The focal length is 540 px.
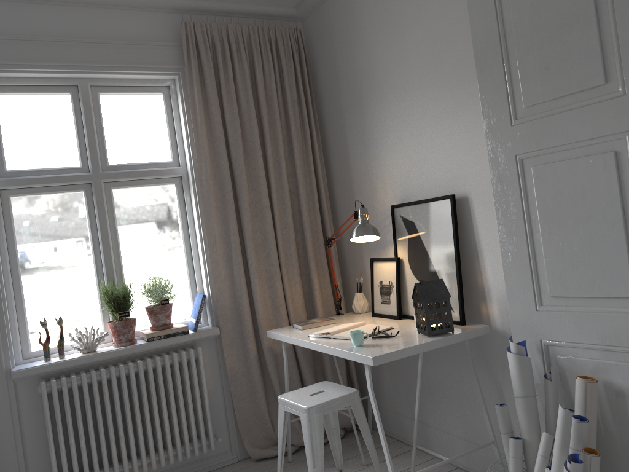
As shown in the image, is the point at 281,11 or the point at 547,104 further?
the point at 281,11

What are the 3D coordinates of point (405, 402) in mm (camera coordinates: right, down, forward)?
(530, 986, 3184)

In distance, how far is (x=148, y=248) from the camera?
3.25 m

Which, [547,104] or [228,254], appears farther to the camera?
[228,254]

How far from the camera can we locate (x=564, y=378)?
204 cm

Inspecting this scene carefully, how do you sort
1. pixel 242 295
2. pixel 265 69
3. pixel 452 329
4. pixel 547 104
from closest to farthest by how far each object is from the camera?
pixel 547 104 < pixel 452 329 < pixel 242 295 < pixel 265 69

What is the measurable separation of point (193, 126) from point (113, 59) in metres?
0.57

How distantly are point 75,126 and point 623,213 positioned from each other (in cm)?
275

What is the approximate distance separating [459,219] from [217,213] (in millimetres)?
1424

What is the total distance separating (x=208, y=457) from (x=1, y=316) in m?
1.39

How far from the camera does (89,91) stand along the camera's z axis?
3103 mm

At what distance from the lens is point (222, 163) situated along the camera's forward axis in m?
3.23

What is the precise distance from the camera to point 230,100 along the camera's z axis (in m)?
3.30

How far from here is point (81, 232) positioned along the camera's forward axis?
3.08 m

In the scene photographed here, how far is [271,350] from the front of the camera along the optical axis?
3248 millimetres

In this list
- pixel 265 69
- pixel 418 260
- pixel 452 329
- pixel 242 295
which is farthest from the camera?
pixel 265 69

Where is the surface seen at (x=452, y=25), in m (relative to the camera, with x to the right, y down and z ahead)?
(0.63, -0.95, 2.49)

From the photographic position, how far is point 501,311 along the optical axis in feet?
8.01

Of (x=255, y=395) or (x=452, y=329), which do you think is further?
(x=255, y=395)

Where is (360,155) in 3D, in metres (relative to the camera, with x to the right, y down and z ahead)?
(0.28, -0.47, 3.28)

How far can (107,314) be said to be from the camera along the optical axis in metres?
3.10

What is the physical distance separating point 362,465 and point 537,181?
6.03 ft

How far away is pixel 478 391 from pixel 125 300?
1.90 m
